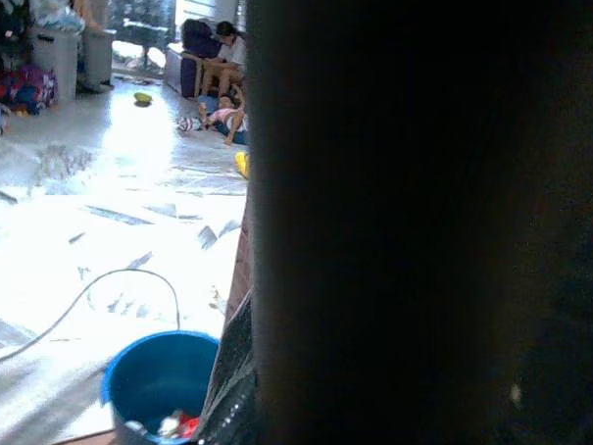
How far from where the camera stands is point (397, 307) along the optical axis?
7.3cm

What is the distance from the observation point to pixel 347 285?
7.1cm

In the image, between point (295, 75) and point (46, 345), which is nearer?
point (295, 75)

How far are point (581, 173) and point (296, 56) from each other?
2.09 inches

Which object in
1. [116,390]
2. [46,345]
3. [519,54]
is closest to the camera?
[519,54]

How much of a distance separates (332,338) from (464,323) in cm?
2.4

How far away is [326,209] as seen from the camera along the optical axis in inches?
2.78

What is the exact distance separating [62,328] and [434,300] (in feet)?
4.175

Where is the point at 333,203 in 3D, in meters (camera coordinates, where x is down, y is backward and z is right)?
(-0.003, -0.070, 0.007)

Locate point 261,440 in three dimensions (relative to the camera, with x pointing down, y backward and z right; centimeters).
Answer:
(4.4, -8.0, -0.7)

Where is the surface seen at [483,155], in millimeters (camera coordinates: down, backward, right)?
(-12, -69, 32)

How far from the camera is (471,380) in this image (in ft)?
0.243

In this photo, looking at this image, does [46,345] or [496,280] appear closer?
[496,280]

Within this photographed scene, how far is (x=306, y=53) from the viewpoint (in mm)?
68

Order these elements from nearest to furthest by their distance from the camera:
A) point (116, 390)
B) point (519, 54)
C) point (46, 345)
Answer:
point (519, 54), point (116, 390), point (46, 345)

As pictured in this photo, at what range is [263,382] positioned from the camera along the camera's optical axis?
81mm

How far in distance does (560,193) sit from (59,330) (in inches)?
50.65

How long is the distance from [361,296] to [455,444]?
0.036m

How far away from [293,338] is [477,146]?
0.155 ft

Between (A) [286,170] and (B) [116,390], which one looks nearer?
(A) [286,170]

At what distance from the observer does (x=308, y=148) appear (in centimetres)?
7.3

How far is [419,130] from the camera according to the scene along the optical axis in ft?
0.236

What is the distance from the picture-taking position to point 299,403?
0.075 m
